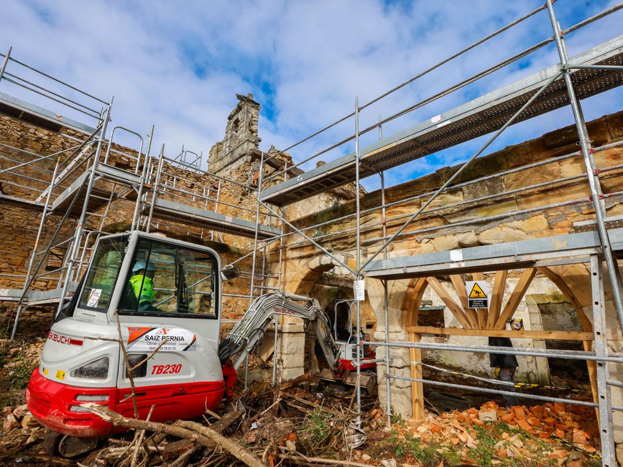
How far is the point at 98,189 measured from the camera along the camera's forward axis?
19.1 feet

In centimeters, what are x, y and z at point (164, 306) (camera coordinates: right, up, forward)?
(-182, -91, 396)

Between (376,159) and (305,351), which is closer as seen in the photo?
(376,159)

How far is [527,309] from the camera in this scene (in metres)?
8.58

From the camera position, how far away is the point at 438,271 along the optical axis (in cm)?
378

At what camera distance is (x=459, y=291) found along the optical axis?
5757 mm

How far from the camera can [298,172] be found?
31.4 feet

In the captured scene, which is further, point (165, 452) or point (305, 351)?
point (305, 351)

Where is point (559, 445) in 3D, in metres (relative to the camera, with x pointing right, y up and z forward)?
(2.96, -2.52, 3.72)

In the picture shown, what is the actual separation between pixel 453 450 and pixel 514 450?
72cm

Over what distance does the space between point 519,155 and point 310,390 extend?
5.53m

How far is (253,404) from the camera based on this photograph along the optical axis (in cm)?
519

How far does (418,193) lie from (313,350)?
5811 millimetres

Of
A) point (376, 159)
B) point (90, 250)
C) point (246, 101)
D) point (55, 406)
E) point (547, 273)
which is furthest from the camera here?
point (246, 101)

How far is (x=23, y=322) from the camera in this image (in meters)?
6.58

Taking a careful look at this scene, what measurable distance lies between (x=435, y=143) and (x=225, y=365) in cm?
434

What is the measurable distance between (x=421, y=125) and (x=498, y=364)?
15.1ft

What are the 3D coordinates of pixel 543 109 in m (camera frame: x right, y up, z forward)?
(2.87, 1.53, 3.87)

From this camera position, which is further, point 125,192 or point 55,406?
point 125,192

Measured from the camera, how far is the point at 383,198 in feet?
17.5

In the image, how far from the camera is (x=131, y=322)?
11.2 feet

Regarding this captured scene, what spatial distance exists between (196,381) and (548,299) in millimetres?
9241

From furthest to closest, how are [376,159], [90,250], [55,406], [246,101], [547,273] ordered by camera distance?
[246,101]
[90,250]
[376,159]
[547,273]
[55,406]
